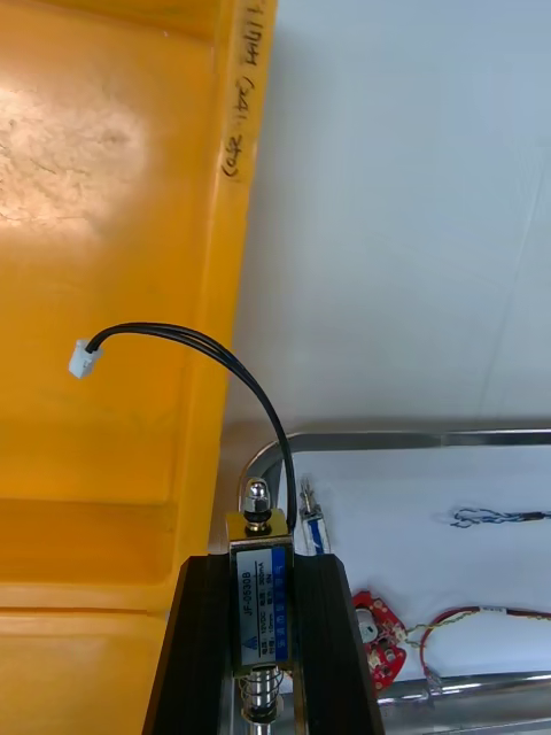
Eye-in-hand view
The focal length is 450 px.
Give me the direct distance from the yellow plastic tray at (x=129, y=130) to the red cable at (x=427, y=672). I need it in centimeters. 44.3
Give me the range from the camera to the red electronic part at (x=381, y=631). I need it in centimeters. 32.6
